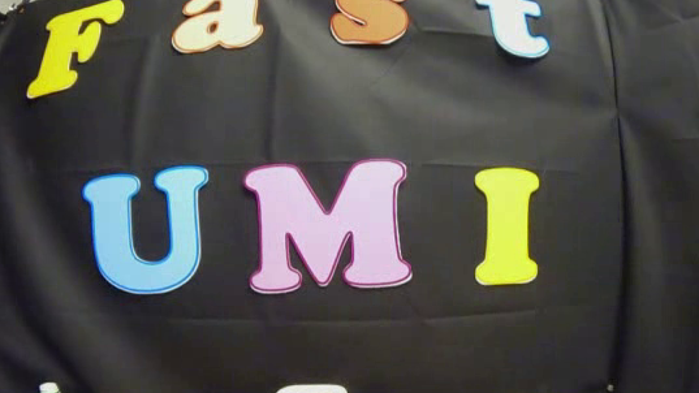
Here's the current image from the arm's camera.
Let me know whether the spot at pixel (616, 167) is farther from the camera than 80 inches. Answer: no
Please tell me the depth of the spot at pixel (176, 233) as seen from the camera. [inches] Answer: It's roughly 35.0 inches from the lens.
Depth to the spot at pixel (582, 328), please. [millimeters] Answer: 901 millimeters or so.
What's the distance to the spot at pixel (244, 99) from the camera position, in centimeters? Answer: The depth is 93.2 centimeters.
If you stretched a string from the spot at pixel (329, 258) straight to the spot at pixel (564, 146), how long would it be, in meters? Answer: Estimated: 0.663 meters.
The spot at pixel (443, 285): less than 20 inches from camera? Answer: no
